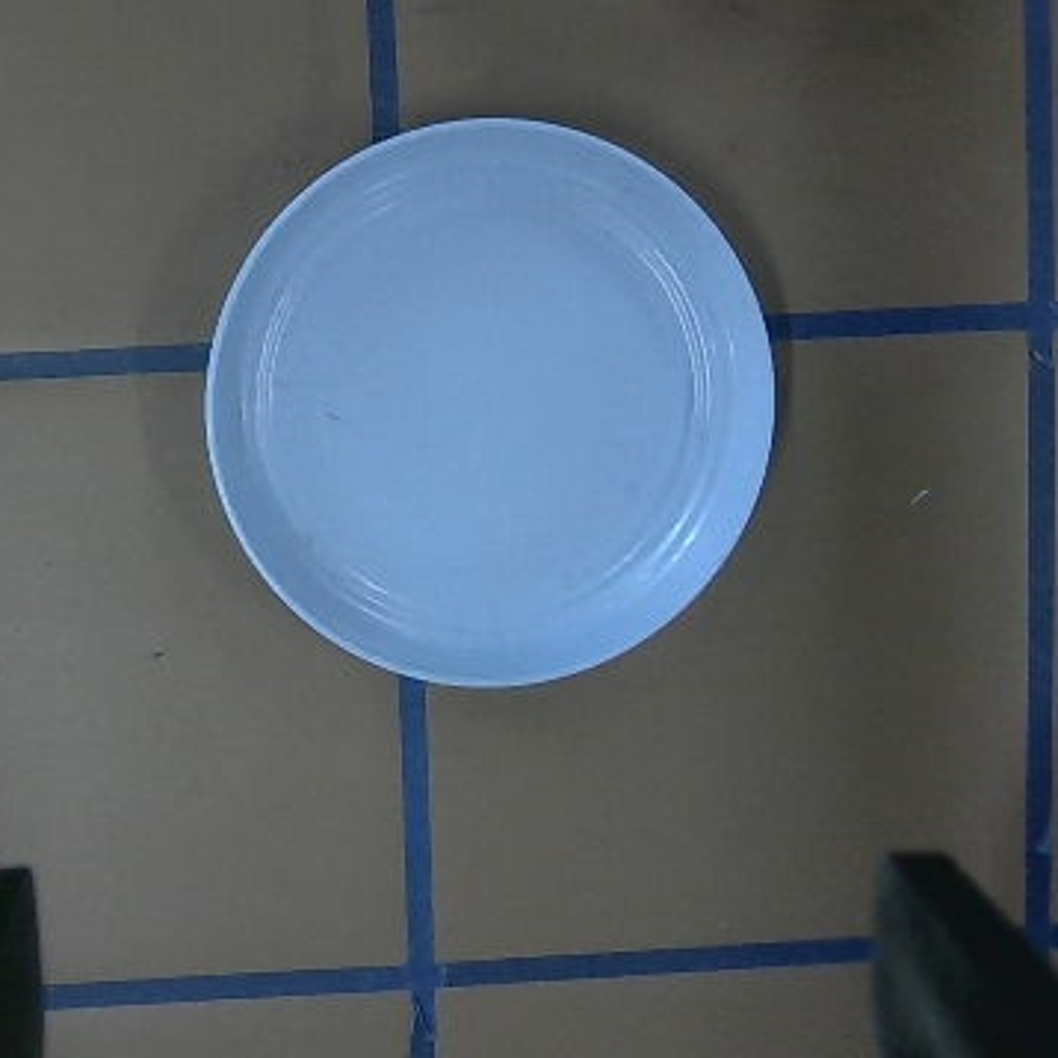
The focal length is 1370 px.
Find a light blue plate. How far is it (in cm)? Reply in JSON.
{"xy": [495, 364], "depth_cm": 49.9}
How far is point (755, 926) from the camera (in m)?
0.53
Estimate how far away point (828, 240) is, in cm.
50.4
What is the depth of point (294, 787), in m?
0.52
